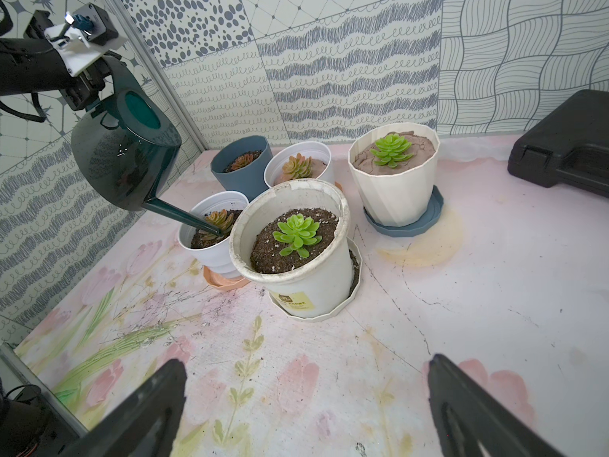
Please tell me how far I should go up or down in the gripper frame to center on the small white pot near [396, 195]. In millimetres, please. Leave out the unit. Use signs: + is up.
-49
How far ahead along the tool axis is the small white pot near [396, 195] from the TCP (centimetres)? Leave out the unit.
29.9
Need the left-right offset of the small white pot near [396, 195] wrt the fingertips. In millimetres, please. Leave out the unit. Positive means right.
+137
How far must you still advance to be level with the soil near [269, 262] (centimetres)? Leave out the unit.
22.7
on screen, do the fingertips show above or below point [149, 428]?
Above
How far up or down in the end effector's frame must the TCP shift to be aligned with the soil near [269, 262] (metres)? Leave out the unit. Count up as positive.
-0.112
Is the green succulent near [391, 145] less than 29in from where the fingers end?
Yes
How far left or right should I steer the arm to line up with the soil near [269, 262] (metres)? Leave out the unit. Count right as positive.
-0.048
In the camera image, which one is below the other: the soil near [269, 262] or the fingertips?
The fingertips
